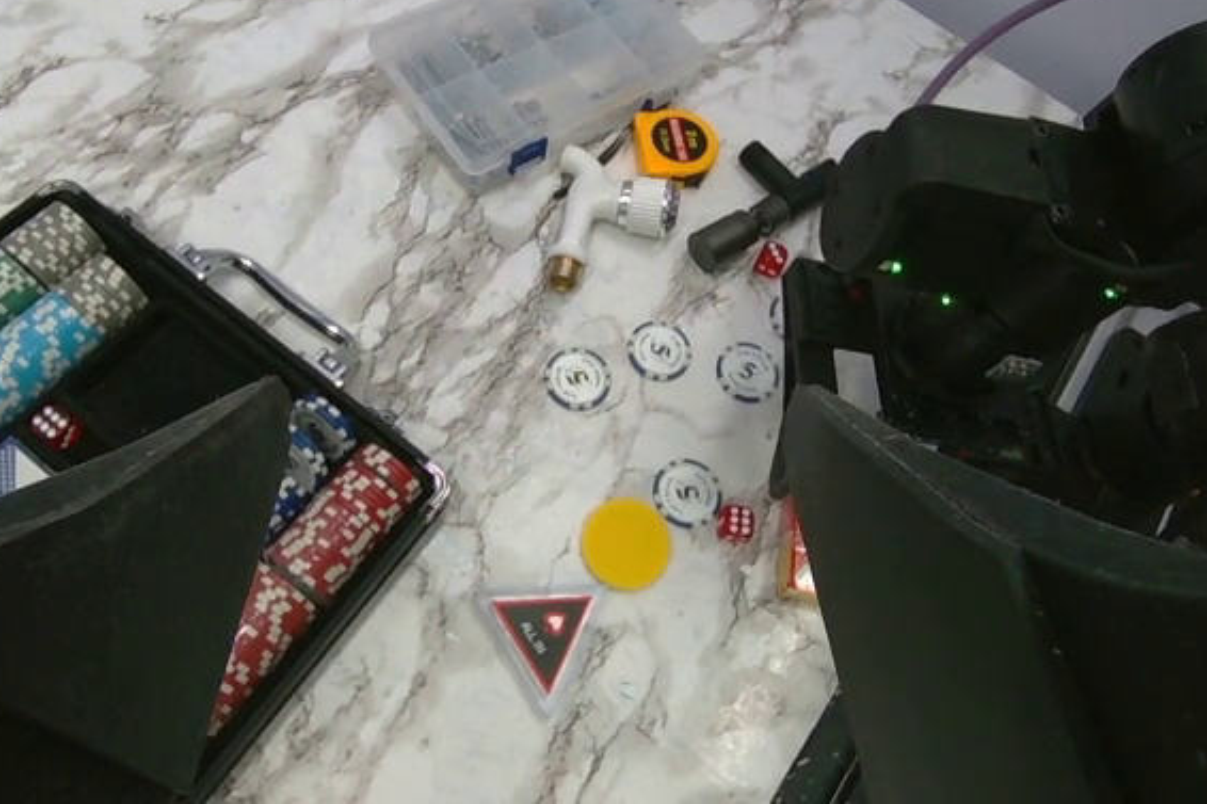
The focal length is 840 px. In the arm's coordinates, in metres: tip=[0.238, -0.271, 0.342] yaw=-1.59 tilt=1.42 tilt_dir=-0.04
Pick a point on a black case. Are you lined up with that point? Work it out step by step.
Black case: pixel (192, 346)
Going straight down, the gripper lands at: (476, 663)
Offset right in the picture ≈ -0.168 m
Offset up in the picture ≈ 0.158 m
Picture right, in the arm's axes = (cos(yaw), sin(yaw)) = (cos(-1.59), sin(-1.59)) = (-0.019, -1.000)
Picture up, in the arm's axes = (-sin(yaw), cos(yaw)) = (1.000, -0.019)
Move = offset right × picture right + offset up × picture up = -0.168 × (-0.019, -1.000) + 0.158 × (1.000, -0.019) = (0.161, 0.165) m
Target = tip + move = (0.238, -0.271) + (0.161, 0.165) = (0.399, -0.106) m
Length of the move = √(0.161² + 0.165²) = 0.231 m
Lined up (within 0.02 m)? 0.231 ≥ 0.02, so no
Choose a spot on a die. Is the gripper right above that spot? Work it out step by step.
Die: pixel (738, 517)
Going straight down, the gripper lands at: (476, 663)
Offset right in the picture ≈ 0.142 m
Offset up in the picture ≈ 0.076 m
Picture right, in the arm's axes = (cos(yaw), sin(yaw)) = (cos(-1.59), sin(-1.59)) = (-0.019, -1.000)
Picture up, in the arm's axes = (-sin(yaw), cos(yaw)) = (1.000, -0.019)
Move = offset right × picture right + offset up × picture up = 0.142 × (-0.019, -1.000) + 0.076 × (1.000, -0.019) = (0.073, -0.143) m
Target = tip + move = (0.238, -0.271) + (0.073, -0.143) = (0.311, -0.414) m
Length of the move = √(0.073² + (-0.143)²) = 0.161 m
Lined up (within 0.02 m)? 0.161 ≥ 0.02, so no
